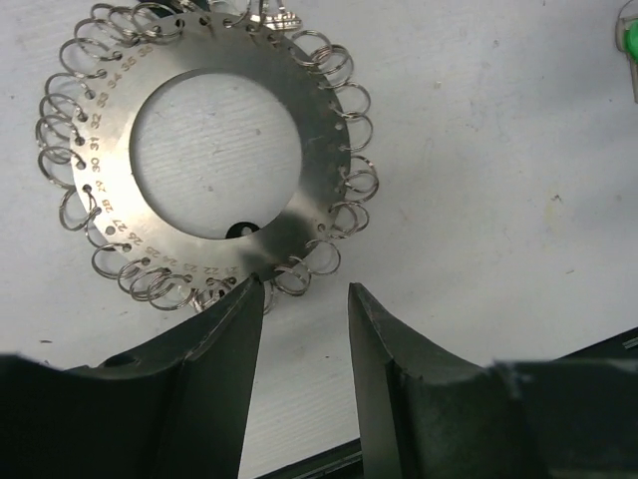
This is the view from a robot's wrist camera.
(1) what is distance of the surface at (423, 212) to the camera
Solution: 232 millimetres
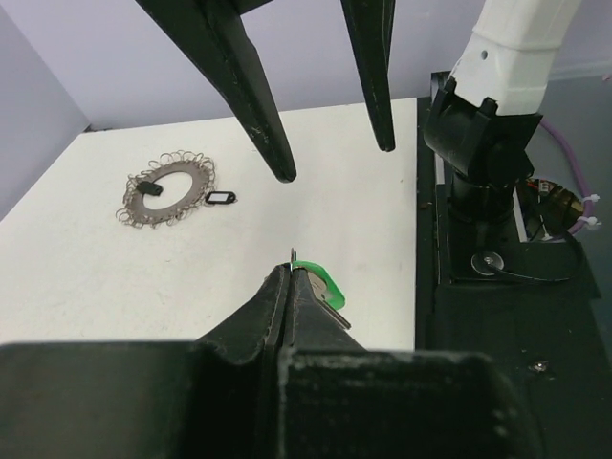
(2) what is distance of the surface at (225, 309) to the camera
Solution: 424 millimetres
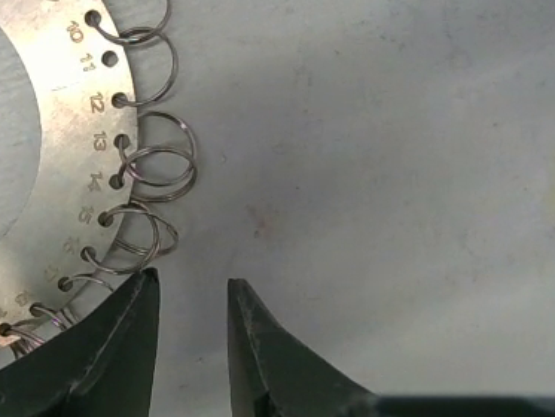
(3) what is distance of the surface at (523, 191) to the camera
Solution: 197 millimetres
